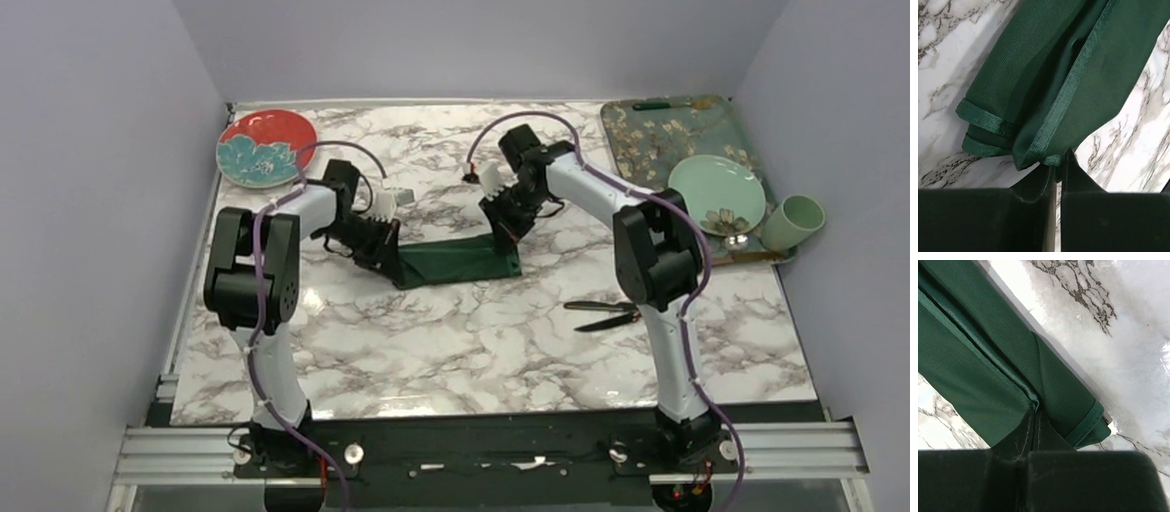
<question>How far from the camera would you say the napkin near (1074,66) is? Round it.</question>
<answer>Close to 5 inches.</answer>
